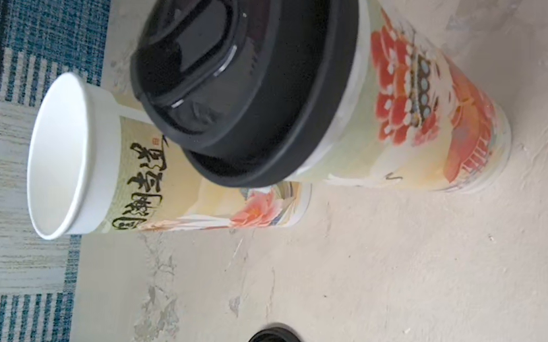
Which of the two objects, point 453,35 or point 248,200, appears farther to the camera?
point 248,200

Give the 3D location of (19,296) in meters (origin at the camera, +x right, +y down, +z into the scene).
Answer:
(-0.358, 0.176, 0.748)

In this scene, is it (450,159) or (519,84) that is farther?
(519,84)

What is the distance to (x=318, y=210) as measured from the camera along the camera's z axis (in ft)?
1.192

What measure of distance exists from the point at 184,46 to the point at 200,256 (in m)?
0.351

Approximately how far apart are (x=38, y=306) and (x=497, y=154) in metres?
0.735

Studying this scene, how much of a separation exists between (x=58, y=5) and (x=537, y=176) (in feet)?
2.461

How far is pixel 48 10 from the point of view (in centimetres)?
76.9

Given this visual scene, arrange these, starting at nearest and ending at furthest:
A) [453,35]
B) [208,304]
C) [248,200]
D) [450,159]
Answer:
[450,159], [453,35], [248,200], [208,304]

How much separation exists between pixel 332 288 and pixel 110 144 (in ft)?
0.585

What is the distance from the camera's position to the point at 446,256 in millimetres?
268

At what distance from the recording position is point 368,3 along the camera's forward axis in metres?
0.141

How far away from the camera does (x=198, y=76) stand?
0.151 meters

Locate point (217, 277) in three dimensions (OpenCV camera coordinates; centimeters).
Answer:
(-5.1, 9.8, 45.8)

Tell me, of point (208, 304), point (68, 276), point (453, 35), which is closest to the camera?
point (453, 35)

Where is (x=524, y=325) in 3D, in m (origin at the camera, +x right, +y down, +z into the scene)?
(0.141, 0.082, 0.224)

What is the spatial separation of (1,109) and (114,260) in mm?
272

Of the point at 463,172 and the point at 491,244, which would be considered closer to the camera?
the point at 463,172

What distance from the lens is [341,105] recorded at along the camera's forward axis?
0.434 ft

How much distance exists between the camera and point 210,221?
32.2 centimetres

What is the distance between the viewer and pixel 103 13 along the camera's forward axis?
2.676ft

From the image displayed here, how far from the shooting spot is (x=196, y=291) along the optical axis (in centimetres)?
48.3

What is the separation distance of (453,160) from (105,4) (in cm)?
74.6
